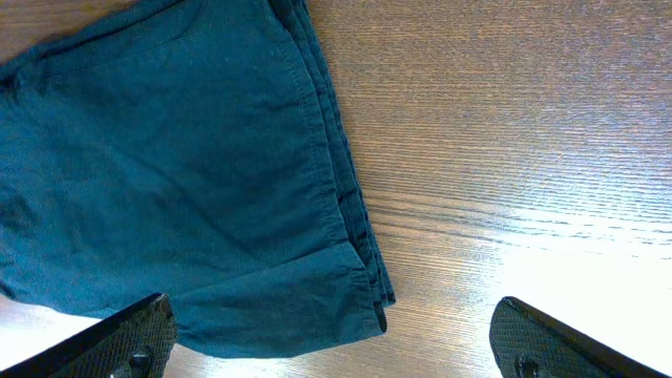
Input: How far does the leg hem @ (x=347, y=200) lie from the point of view of this shot in centimeters? Answer in JSON.
Output: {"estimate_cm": 25.8}
Input: What is the Euclidean distance between point (x=618, y=169) and the leg hem @ (x=347, y=200) in centimeters? Answer in JSON.
Output: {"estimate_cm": 17.3}
Input: Please determine whether point (x=489, y=219) is closer to the camera than point (x=266, y=326). Answer in JSON.
Output: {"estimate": true}
Input: How far from the camera would you say point (x=569, y=293) is in centimeters? Answer in JSON.
Output: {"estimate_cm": 23.8}
Input: Which is further off, point (x=618, y=169) or point (x=475, y=292)? Answer in JSON.
Output: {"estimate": "point (x=475, y=292)"}
